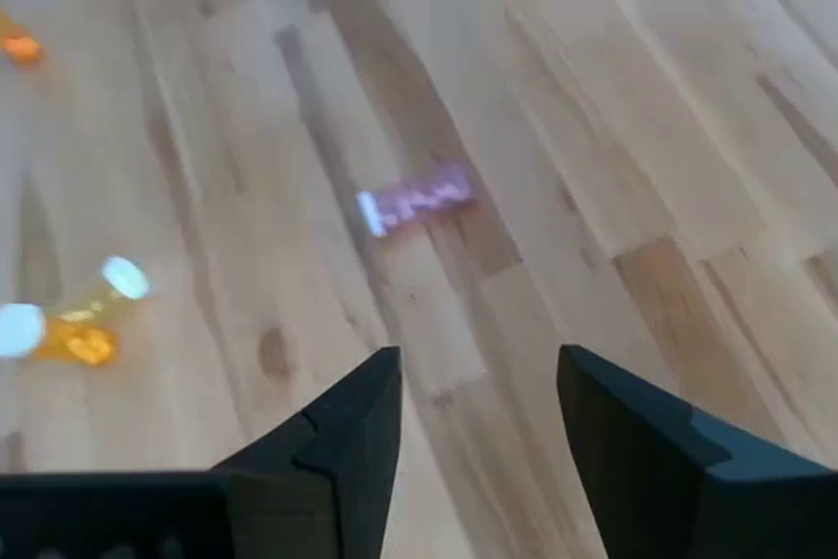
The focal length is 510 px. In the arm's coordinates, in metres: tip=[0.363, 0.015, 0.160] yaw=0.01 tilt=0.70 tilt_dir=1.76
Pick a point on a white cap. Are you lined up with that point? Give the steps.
White cap: at (13, 326)
Spot straight below the gripper: (506, 417)
Offset right in the image: about -0.237 m
Offset up in the image: about 0.039 m
Image right, in the arm's axes = (cos(yaw), sin(yaw)) = (cos(0.01), sin(0.01)) = (1.000, 0.010)
Image up, in the arm's axes = (-sin(yaw), cos(yaw)) = (-0.010, 1.000)
Move = offset right * image right + offset up * image up = -0.237 * (1.000, 0.010) + 0.039 * (-0.010, 1.000) = (-0.237, 0.037) m
Target = tip + move = (0.363, 0.015) + (-0.237, 0.037) = (0.126, 0.052) m
Length of the move = sqrt((-0.237)^2 + 0.037^2) = 0.240 m
Lined up (within 0.02 m)? 0.240 >= 0.02, so no
